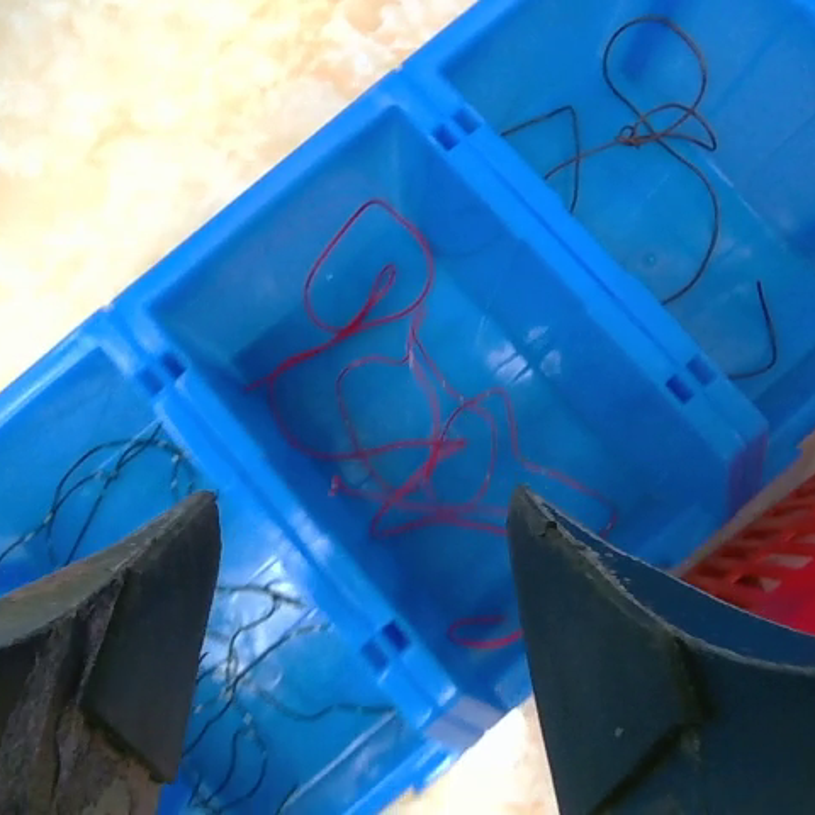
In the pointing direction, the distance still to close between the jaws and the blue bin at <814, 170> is 21.1 cm.
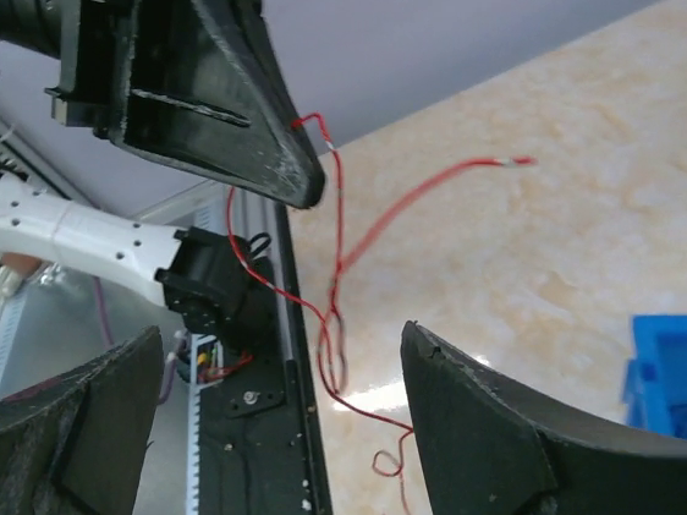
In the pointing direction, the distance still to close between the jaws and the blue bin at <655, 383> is 3.9 cm.
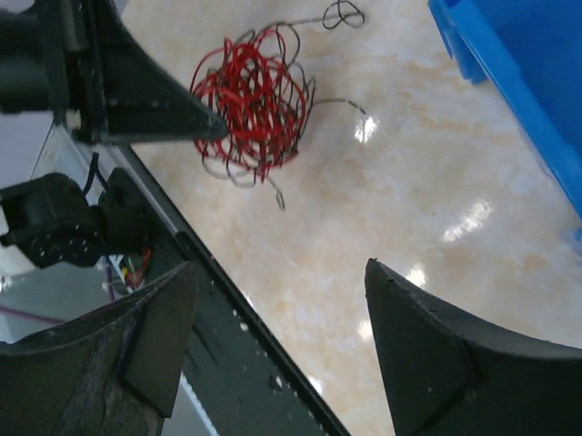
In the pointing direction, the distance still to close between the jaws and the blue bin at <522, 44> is 16.8 cm.
